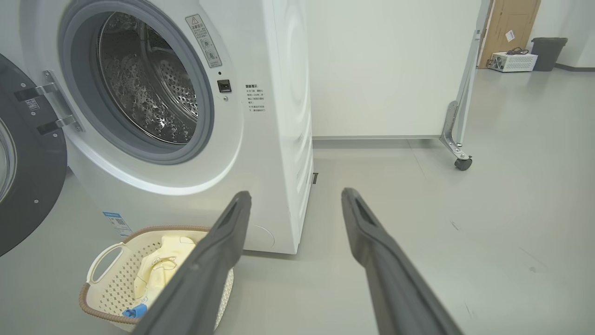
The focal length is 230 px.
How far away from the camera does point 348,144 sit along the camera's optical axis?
1182 mm

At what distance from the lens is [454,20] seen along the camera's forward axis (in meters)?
0.803

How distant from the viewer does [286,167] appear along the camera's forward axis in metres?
0.478

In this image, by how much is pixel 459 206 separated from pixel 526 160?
485 millimetres

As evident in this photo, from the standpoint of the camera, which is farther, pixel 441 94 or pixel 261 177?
pixel 441 94

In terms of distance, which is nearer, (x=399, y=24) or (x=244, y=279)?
(x=244, y=279)

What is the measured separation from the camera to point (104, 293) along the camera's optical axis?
484 millimetres

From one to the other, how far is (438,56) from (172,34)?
91.9 cm

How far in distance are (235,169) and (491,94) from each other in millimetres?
2003

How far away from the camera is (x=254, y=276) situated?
0.600 m

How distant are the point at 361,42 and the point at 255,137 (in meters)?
0.688

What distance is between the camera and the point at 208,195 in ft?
1.782

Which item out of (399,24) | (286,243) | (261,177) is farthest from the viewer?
(399,24)

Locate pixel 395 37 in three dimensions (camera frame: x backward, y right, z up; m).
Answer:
(-0.855, 0.371, 0.477)

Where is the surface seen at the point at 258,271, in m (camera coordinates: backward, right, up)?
(-0.609, -0.100, -0.278)

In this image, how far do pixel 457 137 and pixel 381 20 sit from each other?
0.625 meters

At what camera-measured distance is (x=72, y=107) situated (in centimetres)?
48.5

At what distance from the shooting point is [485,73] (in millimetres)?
2152

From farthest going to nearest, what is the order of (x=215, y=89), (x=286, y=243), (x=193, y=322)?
(x=286, y=243) → (x=215, y=89) → (x=193, y=322)

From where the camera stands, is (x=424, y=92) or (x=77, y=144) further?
(x=424, y=92)

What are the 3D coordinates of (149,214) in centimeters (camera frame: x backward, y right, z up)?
(-62.6, -39.7, -13.1)

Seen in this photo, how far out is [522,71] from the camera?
210.5cm

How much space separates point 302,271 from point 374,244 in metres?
0.573
